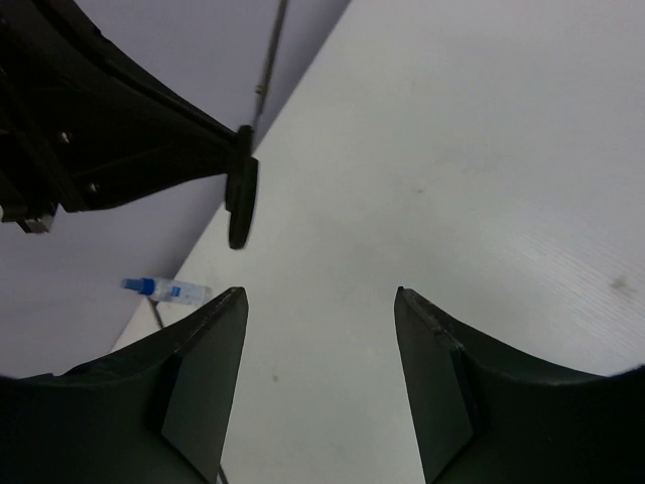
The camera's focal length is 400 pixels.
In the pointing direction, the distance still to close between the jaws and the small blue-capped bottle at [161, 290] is 21.8 cm.
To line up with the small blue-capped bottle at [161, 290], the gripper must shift left.
